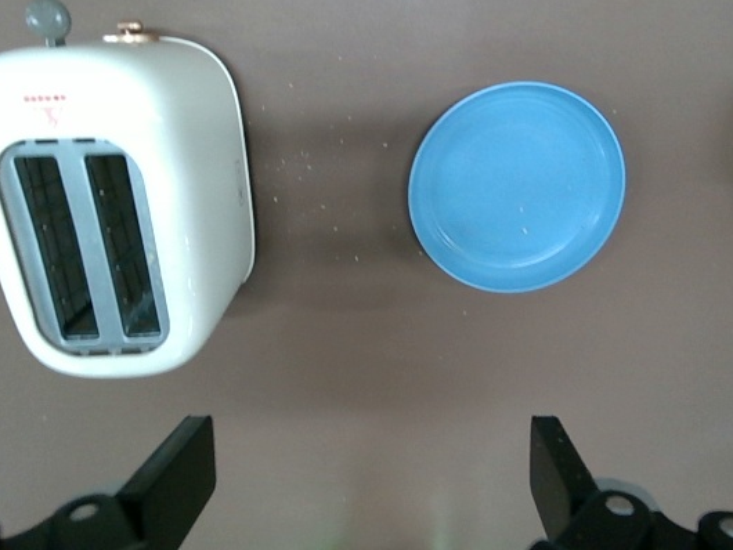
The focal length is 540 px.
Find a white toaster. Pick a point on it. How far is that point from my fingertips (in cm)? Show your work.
Where the fingertips would meet: pixel (374, 426), depth ≈ 16.4 cm
White toaster: pixel (104, 145), depth ≈ 31.9 cm
Forward = object depth − fingertip depth = 31.9 − 16.4 = 15.5 cm
Right of the fingertips ≈ -17.2 cm
Down from the fingertips ≈ -10.9 cm
Distance = √(forward² + right² + down²) = √(15.5² + (-17.2)² + (-10.9)²) = 25.6 cm
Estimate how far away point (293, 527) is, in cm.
64.2
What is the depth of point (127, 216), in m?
0.365
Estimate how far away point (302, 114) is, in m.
0.478
